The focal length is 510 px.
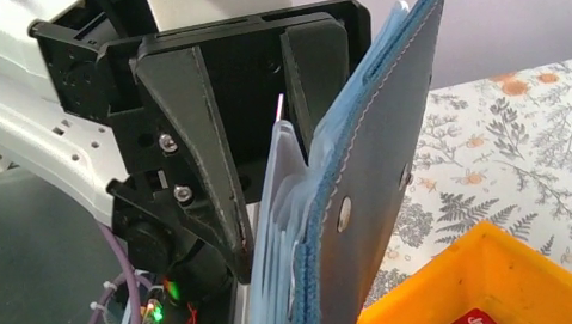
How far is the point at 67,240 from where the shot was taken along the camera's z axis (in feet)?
1.983

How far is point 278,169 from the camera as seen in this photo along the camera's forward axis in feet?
0.290

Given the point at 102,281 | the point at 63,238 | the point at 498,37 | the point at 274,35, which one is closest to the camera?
the point at 274,35

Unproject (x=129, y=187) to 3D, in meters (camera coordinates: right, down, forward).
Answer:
(-0.117, 0.019, 0.383)

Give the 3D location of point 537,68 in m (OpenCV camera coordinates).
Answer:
(0.301, -0.110, 0.627)

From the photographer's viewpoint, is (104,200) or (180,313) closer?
(104,200)

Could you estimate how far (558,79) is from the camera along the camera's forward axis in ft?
1.971

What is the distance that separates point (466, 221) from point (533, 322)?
127 mm

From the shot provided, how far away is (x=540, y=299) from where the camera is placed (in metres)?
0.343

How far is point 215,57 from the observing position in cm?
17.4

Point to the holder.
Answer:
(375,147)

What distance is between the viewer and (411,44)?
12.3 centimetres

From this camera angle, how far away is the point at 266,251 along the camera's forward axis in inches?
3.17

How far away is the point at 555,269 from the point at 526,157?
0.219 m

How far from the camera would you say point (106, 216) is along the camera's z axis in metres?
0.399

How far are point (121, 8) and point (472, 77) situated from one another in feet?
1.753

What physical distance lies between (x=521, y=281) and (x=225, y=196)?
29.2 cm

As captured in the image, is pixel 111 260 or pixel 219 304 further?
pixel 111 260
